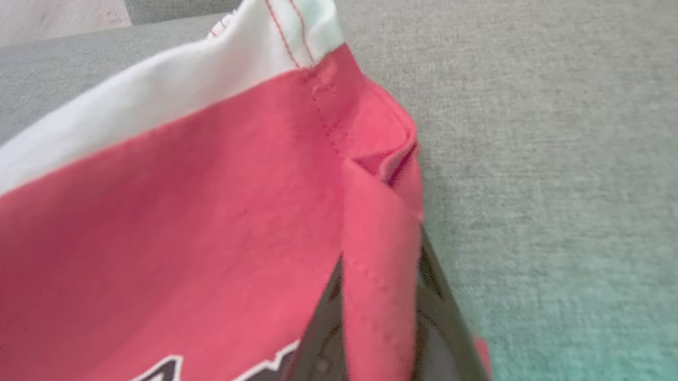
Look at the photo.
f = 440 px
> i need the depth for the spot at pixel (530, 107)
~130 mm
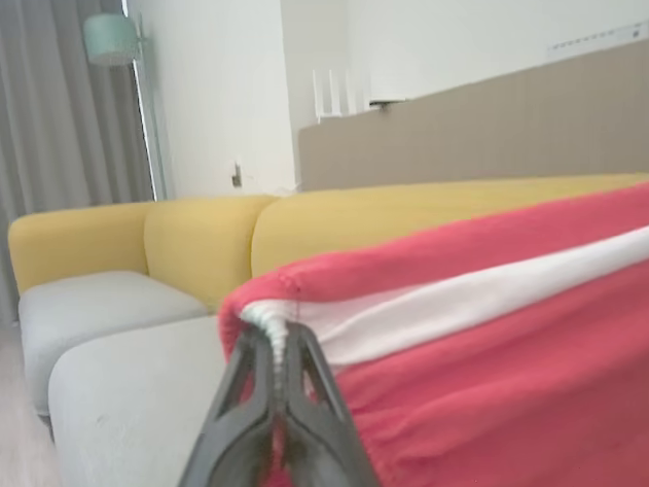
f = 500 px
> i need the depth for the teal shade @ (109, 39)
~2637 mm
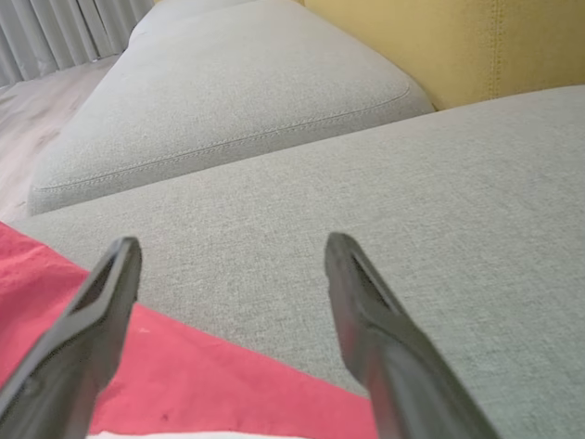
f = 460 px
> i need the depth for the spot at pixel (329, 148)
~418 mm
